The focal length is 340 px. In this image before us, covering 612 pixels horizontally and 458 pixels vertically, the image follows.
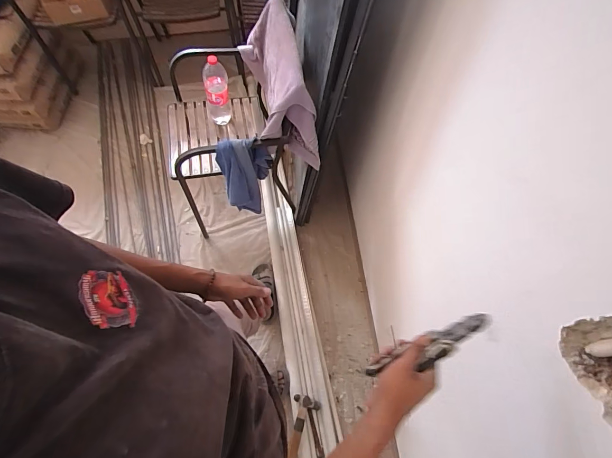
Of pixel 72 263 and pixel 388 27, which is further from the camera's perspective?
pixel 388 27

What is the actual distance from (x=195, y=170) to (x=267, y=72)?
1.597 ft

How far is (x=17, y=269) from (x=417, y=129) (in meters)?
1.069

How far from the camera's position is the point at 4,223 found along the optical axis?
9.68 inches

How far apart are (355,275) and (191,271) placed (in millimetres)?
1113

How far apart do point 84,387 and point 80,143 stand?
204.6cm

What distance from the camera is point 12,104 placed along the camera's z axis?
65.56 inches

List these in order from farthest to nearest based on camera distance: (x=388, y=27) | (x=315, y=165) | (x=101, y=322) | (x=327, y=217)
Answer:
(x=327, y=217) > (x=315, y=165) > (x=388, y=27) > (x=101, y=322)

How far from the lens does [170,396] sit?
10.67 inches

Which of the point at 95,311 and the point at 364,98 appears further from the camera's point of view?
the point at 364,98

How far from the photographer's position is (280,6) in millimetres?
1150

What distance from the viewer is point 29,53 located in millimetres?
1650

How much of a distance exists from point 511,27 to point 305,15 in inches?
34.60

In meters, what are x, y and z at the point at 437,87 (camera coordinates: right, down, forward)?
(0.383, -0.414, 0.981)

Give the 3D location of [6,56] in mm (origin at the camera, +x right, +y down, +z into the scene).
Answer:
(-1369, -792, 1537)

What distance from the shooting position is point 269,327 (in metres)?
1.509

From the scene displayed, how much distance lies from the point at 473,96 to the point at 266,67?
0.779m

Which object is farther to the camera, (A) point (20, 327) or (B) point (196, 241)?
(B) point (196, 241)

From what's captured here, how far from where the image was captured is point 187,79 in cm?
204.0

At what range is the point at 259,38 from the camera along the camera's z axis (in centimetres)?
126.3

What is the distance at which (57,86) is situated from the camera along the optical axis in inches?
72.54

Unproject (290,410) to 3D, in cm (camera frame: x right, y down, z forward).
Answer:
(-6.1, 71.1, 131.7)

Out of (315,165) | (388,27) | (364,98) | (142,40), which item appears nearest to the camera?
(388,27)
